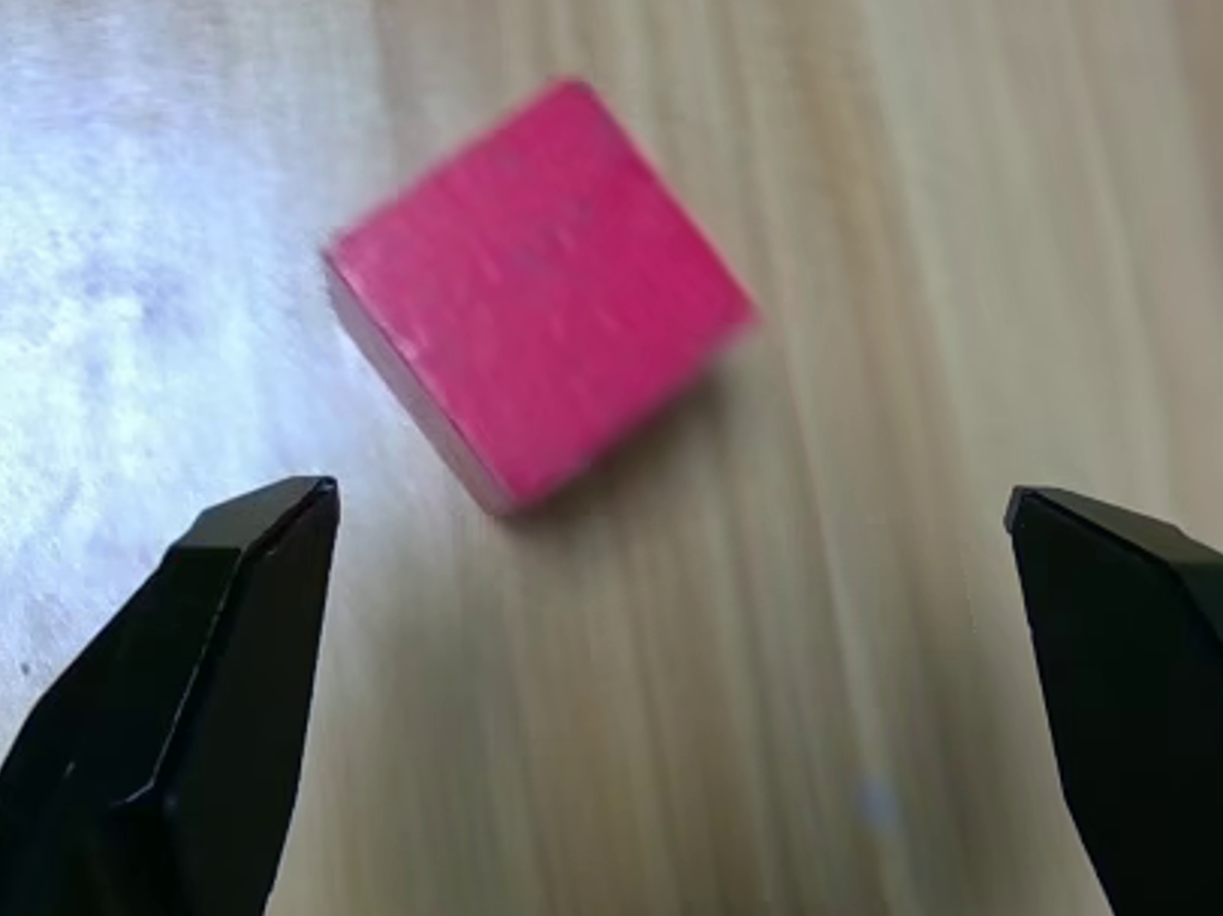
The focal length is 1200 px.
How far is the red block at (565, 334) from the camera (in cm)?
14.8
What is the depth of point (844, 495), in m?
0.187
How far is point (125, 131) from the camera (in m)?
0.178
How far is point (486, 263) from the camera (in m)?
0.146
